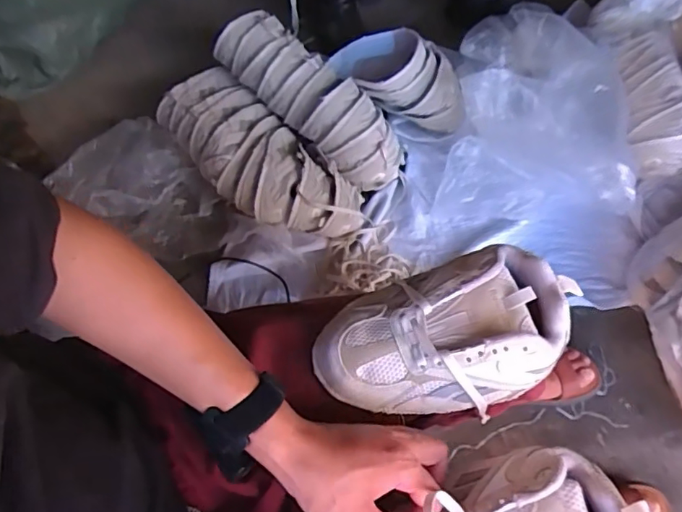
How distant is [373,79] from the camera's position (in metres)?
0.977

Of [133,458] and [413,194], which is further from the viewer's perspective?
[413,194]

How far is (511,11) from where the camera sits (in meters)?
1.034

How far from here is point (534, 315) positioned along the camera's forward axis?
1.476 ft

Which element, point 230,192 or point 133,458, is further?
point 230,192

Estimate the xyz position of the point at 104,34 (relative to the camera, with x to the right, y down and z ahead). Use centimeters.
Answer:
(-48.2, -45.1, 106.8)

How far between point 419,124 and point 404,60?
138mm

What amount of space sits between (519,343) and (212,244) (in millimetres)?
694

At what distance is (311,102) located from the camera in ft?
3.156

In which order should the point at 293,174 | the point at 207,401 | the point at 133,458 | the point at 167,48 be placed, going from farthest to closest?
the point at 167,48 → the point at 293,174 → the point at 133,458 → the point at 207,401

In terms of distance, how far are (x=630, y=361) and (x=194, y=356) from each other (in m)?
0.823

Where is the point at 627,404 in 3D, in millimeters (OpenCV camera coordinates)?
(478, 248, 880)

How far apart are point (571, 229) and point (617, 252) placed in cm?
9.2

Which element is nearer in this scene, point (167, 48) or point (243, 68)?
point (243, 68)

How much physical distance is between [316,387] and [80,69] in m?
0.964

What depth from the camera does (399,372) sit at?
17.11 inches

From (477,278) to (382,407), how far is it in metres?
0.135

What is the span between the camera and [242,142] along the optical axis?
94.3cm

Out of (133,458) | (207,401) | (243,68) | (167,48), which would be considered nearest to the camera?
(207,401)

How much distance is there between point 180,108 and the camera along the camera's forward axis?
3.160ft

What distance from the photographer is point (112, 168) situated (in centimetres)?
100.2

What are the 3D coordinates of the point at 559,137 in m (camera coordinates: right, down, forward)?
(0.371, -0.201, 0.896)

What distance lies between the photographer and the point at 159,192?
1.003 meters
